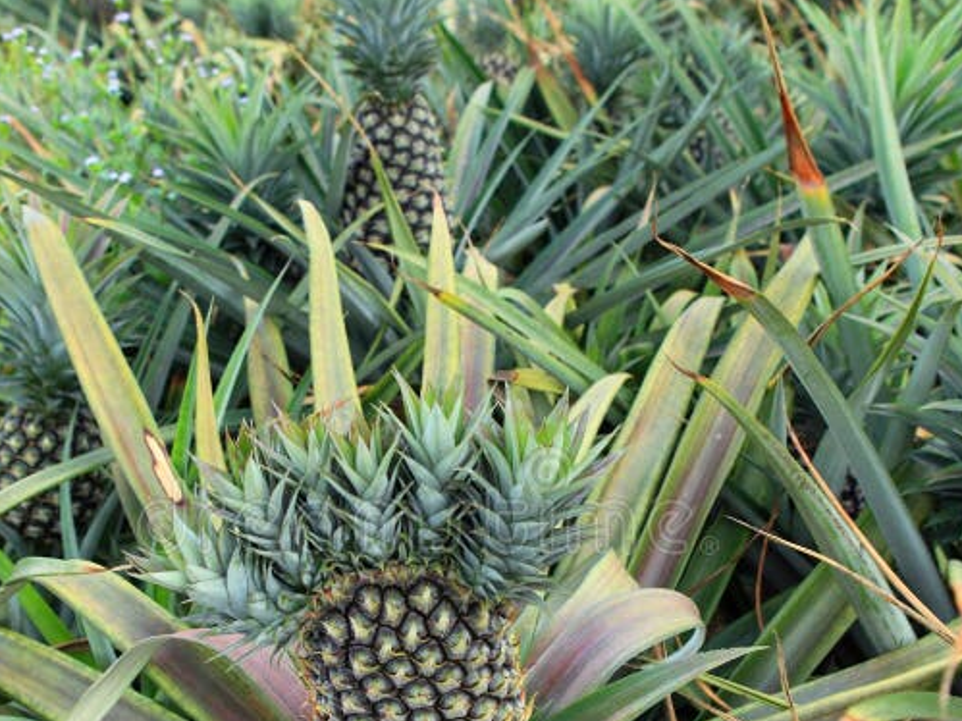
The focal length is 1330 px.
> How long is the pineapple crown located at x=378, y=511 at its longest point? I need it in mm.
Around 235 millimetres long.
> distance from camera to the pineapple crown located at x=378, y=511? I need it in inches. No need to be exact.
It's 26 inches away.
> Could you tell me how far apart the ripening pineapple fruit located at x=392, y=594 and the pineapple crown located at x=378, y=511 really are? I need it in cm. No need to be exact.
It's about 6 centimetres.
